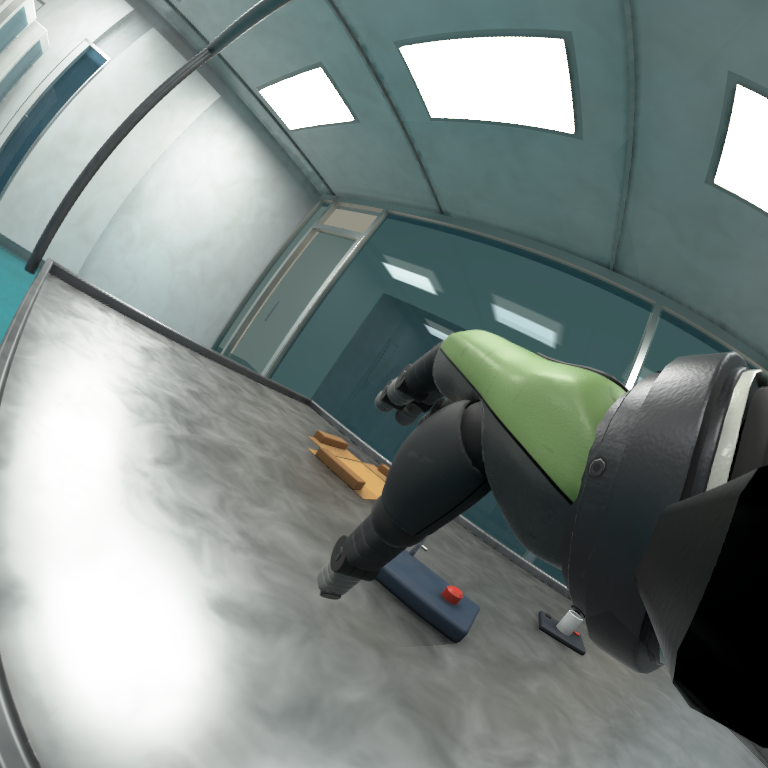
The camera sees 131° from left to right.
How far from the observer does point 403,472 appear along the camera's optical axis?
0.319 ft

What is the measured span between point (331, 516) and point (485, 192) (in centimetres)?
327.6

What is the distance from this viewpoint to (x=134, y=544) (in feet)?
0.505

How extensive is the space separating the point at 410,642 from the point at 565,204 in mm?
3052

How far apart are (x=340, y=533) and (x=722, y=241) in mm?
2841

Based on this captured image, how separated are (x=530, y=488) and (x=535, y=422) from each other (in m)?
0.014

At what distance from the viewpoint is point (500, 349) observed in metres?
0.101

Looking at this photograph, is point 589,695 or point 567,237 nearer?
point 589,695

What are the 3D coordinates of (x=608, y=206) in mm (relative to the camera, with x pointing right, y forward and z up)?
(1741, 1934, 1377)

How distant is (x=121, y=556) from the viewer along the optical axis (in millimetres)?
137

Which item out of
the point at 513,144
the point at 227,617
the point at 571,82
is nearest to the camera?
the point at 227,617

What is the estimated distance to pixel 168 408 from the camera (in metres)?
0.371

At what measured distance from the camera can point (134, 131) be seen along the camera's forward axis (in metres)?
2.220

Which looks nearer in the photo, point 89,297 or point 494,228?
point 89,297

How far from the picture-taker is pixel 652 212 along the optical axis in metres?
1.655

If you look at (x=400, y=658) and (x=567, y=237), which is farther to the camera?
(x=567, y=237)

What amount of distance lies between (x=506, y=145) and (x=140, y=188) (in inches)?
157.61

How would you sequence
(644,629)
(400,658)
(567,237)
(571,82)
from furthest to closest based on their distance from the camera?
(567,237) > (571,82) > (400,658) > (644,629)

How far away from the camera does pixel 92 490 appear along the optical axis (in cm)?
16.1

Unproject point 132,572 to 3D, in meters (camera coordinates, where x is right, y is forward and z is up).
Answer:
(-0.146, 0.134, -0.109)

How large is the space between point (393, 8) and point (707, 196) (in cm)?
241.2

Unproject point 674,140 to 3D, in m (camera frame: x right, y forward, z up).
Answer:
(1.716, 1.053, 1.438)

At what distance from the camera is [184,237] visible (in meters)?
3.594
